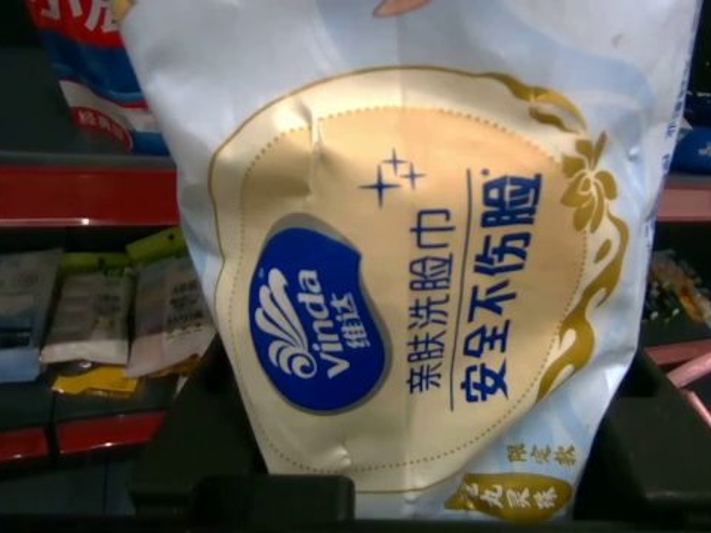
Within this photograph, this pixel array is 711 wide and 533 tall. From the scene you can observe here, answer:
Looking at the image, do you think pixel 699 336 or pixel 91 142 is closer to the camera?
pixel 91 142

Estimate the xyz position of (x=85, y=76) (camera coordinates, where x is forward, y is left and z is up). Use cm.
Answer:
(31.2, 17.2, 12.1)

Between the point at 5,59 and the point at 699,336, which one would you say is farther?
the point at 699,336

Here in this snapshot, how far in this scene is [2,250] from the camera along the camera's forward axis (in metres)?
0.69

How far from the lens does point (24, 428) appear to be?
60.4 cm

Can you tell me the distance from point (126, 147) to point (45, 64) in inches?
5.00

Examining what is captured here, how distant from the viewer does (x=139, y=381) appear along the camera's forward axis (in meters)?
0.65

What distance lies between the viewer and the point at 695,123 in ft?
1.61

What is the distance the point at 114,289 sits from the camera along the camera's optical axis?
0.69 m

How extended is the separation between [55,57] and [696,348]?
107.8cm

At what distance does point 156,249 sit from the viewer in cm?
71.9

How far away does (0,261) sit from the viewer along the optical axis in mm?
670

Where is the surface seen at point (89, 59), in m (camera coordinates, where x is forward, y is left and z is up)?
(0.300, 0.162, 0.126)

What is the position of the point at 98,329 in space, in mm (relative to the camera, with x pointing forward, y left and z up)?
(648, 338, -83)

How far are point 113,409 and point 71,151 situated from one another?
1.384ft

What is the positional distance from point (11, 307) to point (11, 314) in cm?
1.2

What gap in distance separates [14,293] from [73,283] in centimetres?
6.8

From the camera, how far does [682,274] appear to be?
39.52 inches

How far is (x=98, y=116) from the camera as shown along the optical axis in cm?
34.0

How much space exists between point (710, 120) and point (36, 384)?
0.85m
